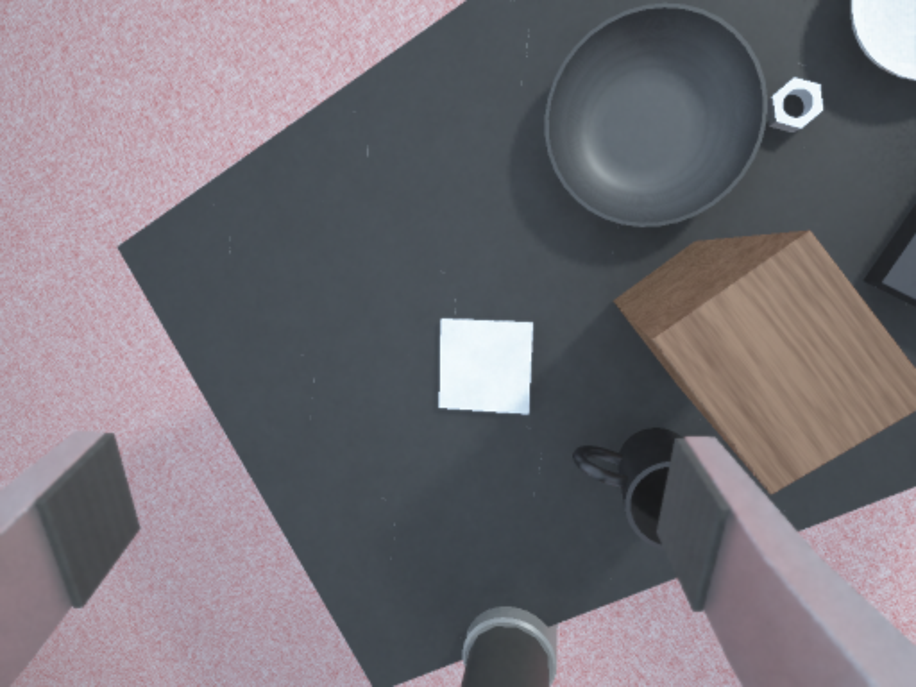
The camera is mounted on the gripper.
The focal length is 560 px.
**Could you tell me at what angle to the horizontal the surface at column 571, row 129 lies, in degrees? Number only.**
36

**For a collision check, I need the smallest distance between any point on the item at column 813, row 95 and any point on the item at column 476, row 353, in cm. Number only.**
24.0

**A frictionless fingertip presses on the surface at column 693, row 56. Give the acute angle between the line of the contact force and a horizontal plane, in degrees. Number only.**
55

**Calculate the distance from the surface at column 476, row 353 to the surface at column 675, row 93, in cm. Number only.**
26.5

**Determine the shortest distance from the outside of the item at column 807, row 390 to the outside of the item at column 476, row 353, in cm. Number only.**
7.1

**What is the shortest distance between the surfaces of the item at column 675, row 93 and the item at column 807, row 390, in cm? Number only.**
2.0

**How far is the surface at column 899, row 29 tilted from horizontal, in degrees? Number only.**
0

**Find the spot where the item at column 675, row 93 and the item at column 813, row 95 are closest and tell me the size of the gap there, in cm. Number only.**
1.7

